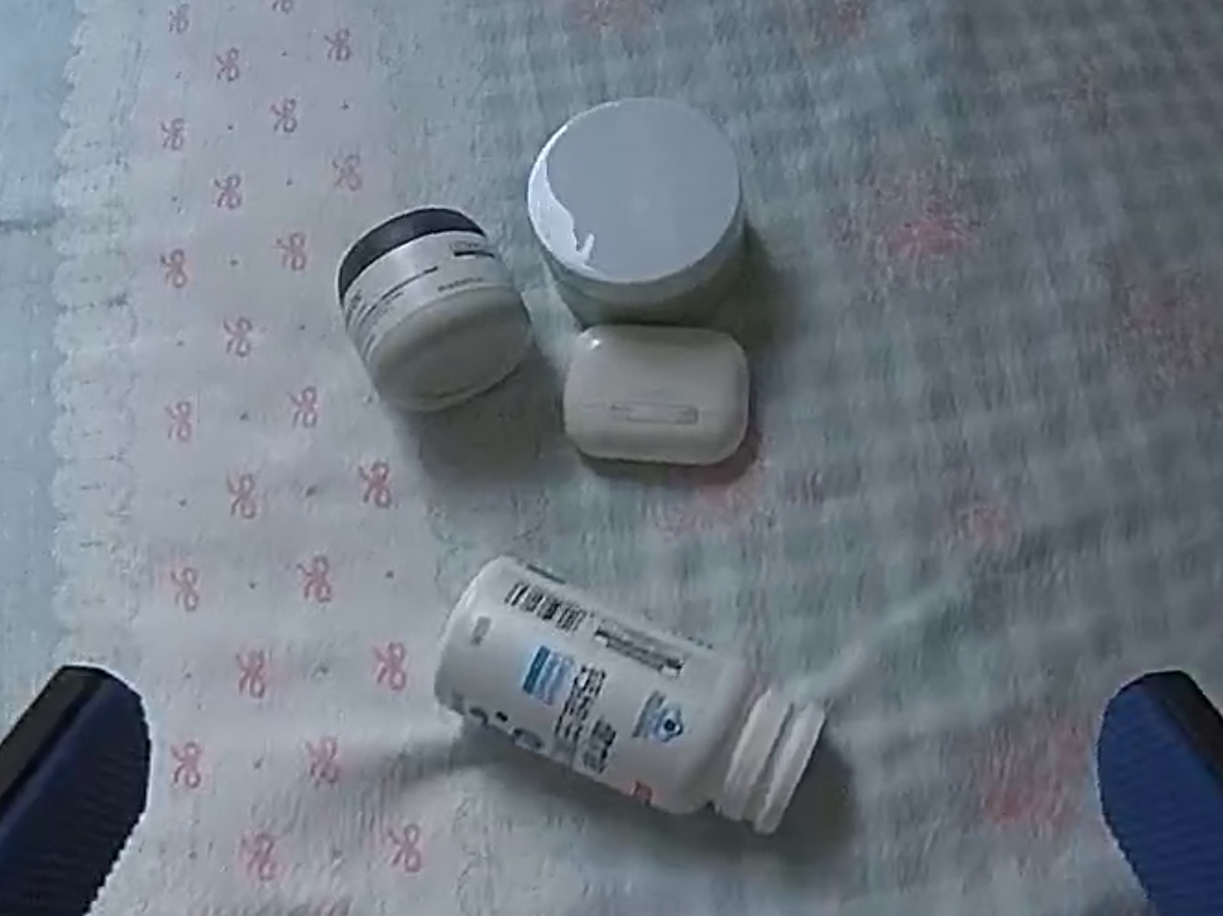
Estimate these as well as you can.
Q: Someone named the side of the tilted dark-lidded jar at x=431, y=311 that the white pill bottle at x=621, y=691 is on and got it right. Which side did they name, left or right?
A: right
Q: Which side of the white-lidded jar at x=636, y=205, left or right in the camera view, faces away from the tilted dark-lidded jar at x=431, y=311?
A: right
